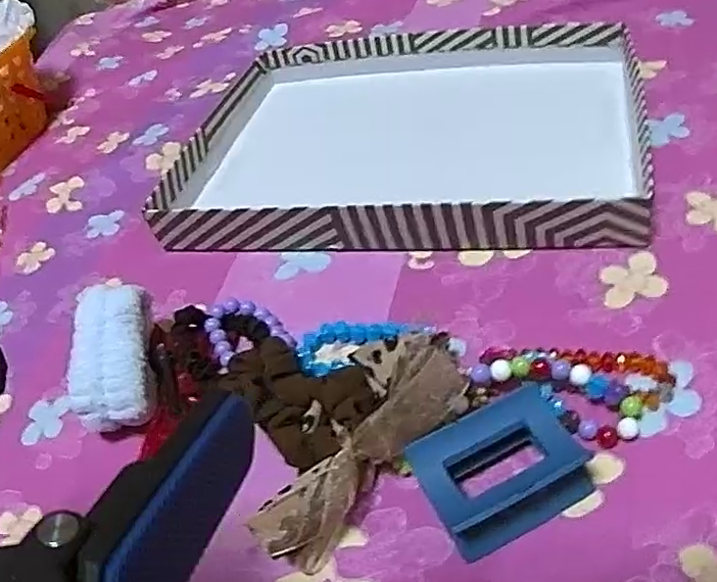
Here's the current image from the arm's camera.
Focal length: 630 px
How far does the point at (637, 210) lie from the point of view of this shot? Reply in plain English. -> Judging by eye, the point at (637, 210) is 30.1cm from the camera.
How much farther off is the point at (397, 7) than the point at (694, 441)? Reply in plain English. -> Along the optical axis, the point at (397, 7) is offset behind the point at (694, 441) by 41.1cm.
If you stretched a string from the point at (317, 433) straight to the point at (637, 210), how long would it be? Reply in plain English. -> As the crow flies, the point at (317, 433) to the point at (637, 210) is 19.6cm.
